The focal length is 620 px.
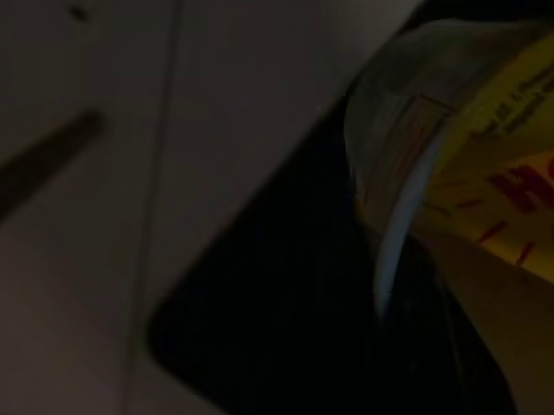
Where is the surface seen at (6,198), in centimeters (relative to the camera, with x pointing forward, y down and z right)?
(46.3, -0.7, -19.1)

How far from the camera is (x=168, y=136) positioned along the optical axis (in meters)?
0.66

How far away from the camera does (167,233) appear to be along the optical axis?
69.6cm

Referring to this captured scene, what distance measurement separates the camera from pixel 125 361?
2.583 feet

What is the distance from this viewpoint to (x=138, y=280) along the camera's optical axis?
2.399 ft

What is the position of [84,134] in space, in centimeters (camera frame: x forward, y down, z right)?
(65.4, -7.4, -19.5)

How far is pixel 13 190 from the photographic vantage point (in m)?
0.47

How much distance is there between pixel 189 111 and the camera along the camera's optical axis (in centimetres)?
64.7

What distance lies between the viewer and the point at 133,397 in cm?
80.6

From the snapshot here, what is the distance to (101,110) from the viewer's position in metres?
0.66

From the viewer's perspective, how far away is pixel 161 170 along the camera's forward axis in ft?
2.20
